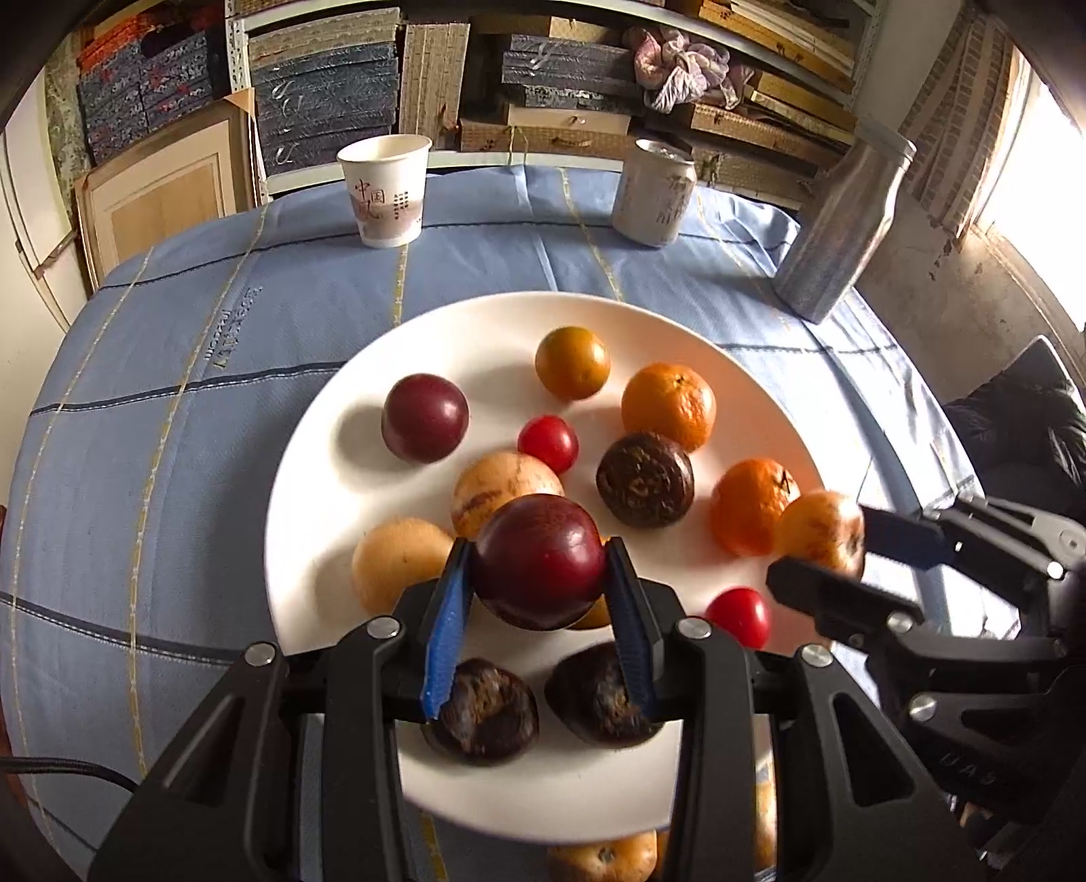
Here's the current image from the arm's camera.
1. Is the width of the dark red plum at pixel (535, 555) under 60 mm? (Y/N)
Y
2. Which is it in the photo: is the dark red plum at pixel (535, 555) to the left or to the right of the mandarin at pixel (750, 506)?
left
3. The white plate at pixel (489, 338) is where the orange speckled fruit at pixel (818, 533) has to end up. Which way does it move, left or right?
left
